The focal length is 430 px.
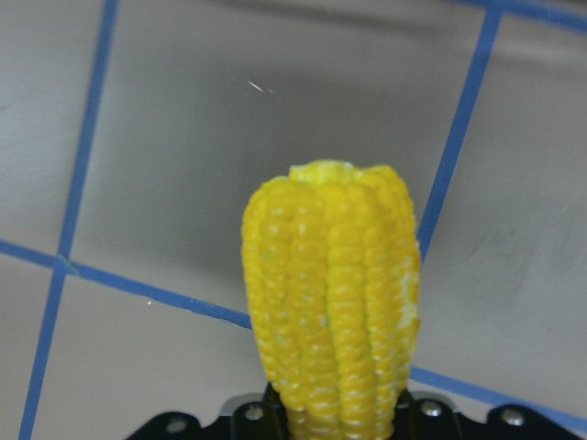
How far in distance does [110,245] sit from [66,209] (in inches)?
1.59

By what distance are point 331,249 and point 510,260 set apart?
21.4cm

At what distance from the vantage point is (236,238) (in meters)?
0.294

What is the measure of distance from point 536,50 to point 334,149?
0.456 ft

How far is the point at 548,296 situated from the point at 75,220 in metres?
0.329

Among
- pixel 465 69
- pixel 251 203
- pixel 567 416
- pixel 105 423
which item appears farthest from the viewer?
pixel 105 423

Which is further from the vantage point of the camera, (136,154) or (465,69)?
(136,154)

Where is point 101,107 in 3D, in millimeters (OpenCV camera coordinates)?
(-134, -78, 292)

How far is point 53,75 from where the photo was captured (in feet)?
0.959

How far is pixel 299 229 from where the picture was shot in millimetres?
115

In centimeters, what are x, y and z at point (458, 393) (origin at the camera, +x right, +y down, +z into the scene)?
(11.2, 11.9, 29.4)

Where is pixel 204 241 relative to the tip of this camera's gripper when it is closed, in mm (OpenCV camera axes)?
(-76, -44, 136)

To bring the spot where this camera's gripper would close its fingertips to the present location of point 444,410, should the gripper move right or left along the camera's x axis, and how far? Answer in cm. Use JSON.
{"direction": "right", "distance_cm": 2.6}

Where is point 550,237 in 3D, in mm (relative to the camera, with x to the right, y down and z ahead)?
(166, 11, 277)

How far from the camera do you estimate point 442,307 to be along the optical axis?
0.945 ft

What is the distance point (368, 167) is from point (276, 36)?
10.4cm

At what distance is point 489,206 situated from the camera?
0.912 ft

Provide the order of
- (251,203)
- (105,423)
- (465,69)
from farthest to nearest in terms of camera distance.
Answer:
(105,423) → (465,69) → (251,203)

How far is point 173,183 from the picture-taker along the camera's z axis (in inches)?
11.56

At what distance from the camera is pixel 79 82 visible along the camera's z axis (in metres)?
0.291

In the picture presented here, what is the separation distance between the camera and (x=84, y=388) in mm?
317

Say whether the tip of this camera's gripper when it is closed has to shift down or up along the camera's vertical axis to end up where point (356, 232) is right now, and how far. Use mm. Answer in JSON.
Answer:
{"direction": "up", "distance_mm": 55}

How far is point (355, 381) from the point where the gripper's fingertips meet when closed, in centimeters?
4.1

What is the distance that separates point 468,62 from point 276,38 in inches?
4.85

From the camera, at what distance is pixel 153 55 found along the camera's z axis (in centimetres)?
28.5

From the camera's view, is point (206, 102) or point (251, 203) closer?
point (251, 203)
